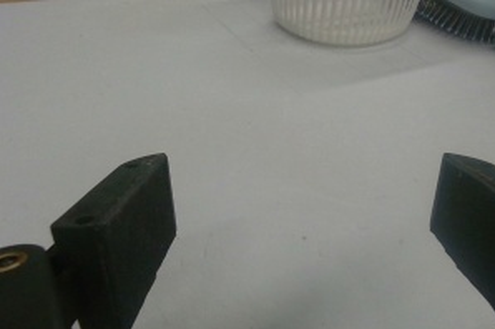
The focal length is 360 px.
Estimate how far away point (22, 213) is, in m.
0.152
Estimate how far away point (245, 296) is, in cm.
13.5
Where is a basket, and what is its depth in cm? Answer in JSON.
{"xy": [344, 19], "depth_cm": 26.6}
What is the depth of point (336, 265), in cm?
14.8
